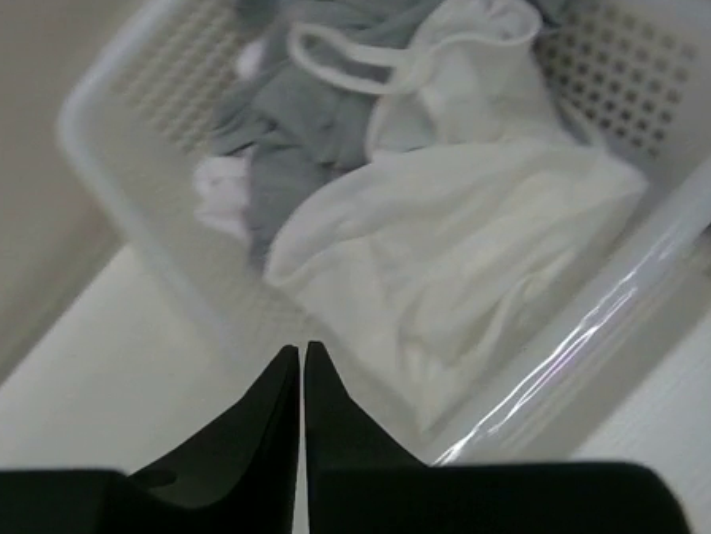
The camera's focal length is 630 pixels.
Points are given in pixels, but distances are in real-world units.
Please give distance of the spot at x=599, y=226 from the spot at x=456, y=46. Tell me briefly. Just about 11.6 centimetres.
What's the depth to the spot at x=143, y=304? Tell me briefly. It's about 48.2 centimetres away.
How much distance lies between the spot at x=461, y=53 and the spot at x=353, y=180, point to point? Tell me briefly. Straight line: 9.0 centimetres.
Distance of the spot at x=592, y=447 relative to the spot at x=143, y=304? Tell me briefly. Roughly 33.4 centimetres.
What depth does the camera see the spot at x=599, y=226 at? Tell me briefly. It's about 31.6 centimetres away.
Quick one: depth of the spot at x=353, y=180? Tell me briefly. Depth: 36.3 centimetres.
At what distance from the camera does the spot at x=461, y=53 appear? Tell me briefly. 32.5 centimetres or so.
